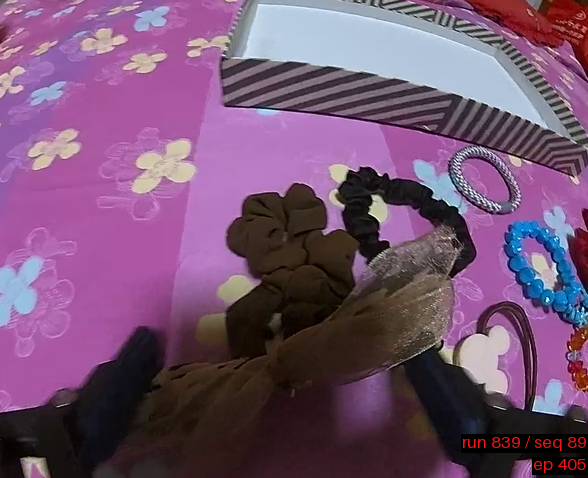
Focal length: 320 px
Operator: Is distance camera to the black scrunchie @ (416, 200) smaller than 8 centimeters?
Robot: No
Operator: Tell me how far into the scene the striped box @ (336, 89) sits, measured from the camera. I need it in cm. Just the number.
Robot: 18.4
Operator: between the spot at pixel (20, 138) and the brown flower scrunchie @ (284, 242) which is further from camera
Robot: spot at pixel (20, 138)
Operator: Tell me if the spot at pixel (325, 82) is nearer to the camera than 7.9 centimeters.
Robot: No
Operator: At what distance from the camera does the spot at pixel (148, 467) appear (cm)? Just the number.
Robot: 9.2
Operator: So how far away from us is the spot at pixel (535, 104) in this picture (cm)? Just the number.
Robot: 26.7
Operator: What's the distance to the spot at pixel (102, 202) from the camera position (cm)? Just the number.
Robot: 15.0
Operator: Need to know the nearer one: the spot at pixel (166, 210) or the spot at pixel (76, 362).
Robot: spot at pixel (76, 362)
